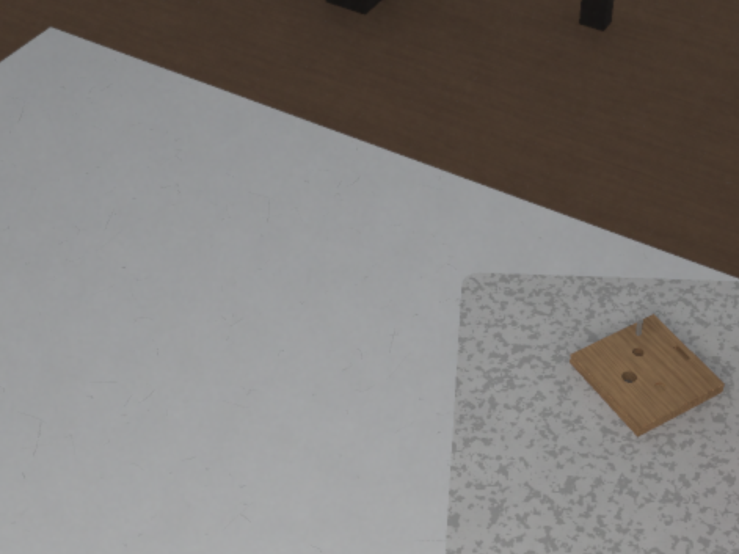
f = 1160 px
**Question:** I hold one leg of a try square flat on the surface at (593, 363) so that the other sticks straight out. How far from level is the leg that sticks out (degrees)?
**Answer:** 89

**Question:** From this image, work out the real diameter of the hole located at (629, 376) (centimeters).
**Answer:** 1.5

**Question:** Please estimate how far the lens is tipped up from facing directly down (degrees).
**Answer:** 46

